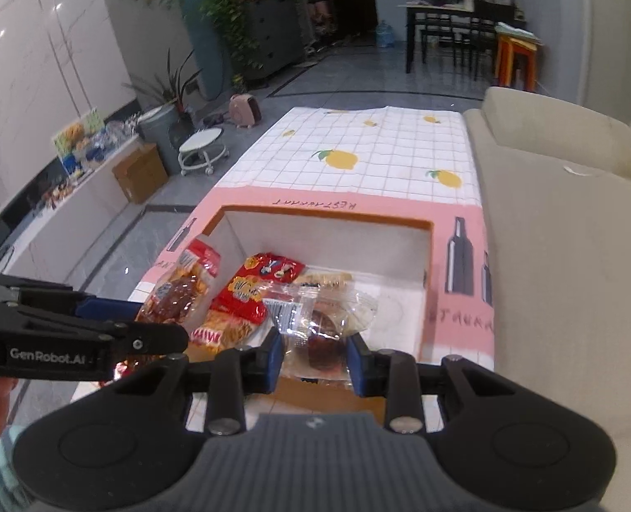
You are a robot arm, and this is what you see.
What is the direct line distance between the small white wheeled stool near (203,147) and the point at (154,315)?
Answer:
They're about 1.54 meters apart.
What's the distance from my viewpoint to the point at (256,76)?
Answer:
It's roughly 2.66 meters from the lens.
Where in the image can you see a dark snack?
Answer:
(321,320)
Taking depth into account, what's the distance between the point at (468,384) and the cardboard carton near (141,172)?
Answer:
Around 1.81 meters, point to point.
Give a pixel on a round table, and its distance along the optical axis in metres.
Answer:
I can't spot any round table.
